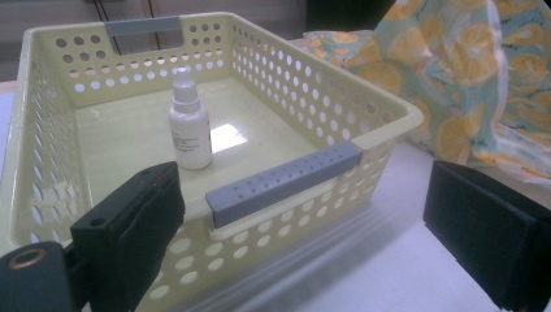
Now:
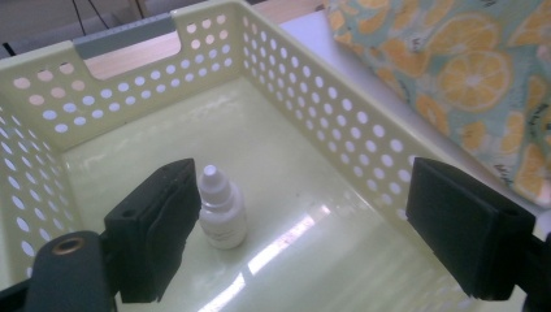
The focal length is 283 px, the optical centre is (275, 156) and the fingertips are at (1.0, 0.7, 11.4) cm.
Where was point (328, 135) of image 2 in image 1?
[295, 105]
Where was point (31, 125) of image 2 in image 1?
[58, 79]
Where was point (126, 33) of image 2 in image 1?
[146, 22]
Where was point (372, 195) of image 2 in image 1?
[317, 140]
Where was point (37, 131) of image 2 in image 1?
[61, 85]
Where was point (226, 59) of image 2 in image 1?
[219, 60]
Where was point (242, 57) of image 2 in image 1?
[231, 59]
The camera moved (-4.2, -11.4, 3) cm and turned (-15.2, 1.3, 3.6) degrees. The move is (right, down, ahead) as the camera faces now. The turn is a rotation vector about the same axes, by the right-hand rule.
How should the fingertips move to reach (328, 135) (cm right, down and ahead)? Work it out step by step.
Same point in image 1: (295, 105)
Lens distortion: small
Without the rotation = (295, 105) rotated by (15.2, -1.3, -3.6) degrees = (284, 21)
Shift in y = 21 - 135 = -114 px
Pixels from centre = 21 - 156 = -135 px
Depth = (focal length * move down - pixels from centre * move ahead) / shift = (283 * (-11.4) - (-135) * 3) / (-114) = (-3226.2 - (-405)) / (-114) = -2821.2 / (-114) = 24.7 cm
Right of the camera = (x - centre x) * depth / focal length = (328 - 275) * 24.7 / 283 = 4.6 cm
Down from the camera = (y - centre y) * depth / focal length = (135 - 156) * 24.7 / 283 = -1.8 cm
Offset = (right, down, depth) - fingertips = (4.6, -1.8, 24.7) - (1.0, 0.7, 11.4) = (3.6, -2.5, 13.3) cm
Between the fingers? no
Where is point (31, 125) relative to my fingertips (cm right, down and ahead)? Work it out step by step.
Same point in image 1: (58, 79)
Lens distortion: small
Without the rotation = (58, 79) rotated by (15.2, -1.3, -3.6) degrees = (15, 4)
Shift in y = 4 - 125 = -121 px
Pixels from centre = 4 - 156 = -152 px
Depth = (focal length * move down - pixels from centre * move ahead) / shift = (283 * (-11.4) - (-152) * 3) / (-121) = (-3226.2 - (-456)) / (-121) = -2770.2 / (-121) = 22.9 cm
Right of the camera: about -20.0 cm
Down from the camera: about -2.5 cm
Offset = (right, down, depth) - fingertips = (-20.0, -2.5, 22.9) - (1.0, 0.7, 11.4) = (-21.0, -3.2, 11.5) cm
Between the fingers? no
